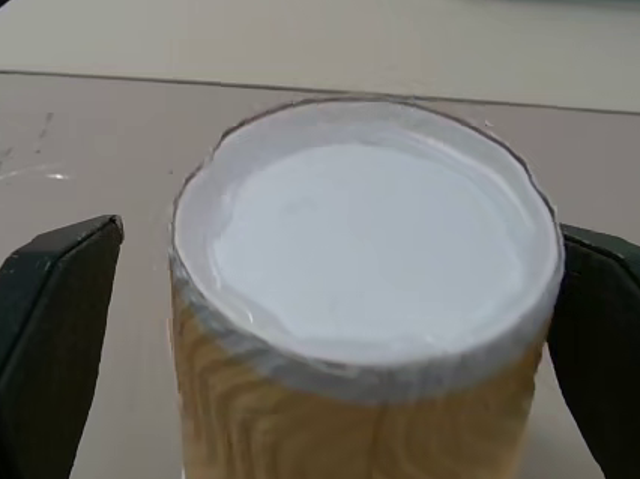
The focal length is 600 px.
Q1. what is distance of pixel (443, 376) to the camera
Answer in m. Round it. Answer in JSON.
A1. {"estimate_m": 0.07}

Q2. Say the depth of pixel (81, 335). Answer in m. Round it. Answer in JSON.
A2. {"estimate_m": 0.08}

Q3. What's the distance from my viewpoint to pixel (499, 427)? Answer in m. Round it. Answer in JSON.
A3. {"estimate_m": 0.08}

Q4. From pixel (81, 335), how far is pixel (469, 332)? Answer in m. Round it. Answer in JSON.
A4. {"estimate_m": 0.05}

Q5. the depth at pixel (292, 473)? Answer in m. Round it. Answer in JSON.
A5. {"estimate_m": 0.07}

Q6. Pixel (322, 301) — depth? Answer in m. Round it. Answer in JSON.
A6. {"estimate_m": 0.07}

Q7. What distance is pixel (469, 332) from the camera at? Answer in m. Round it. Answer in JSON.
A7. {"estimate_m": 0.07}

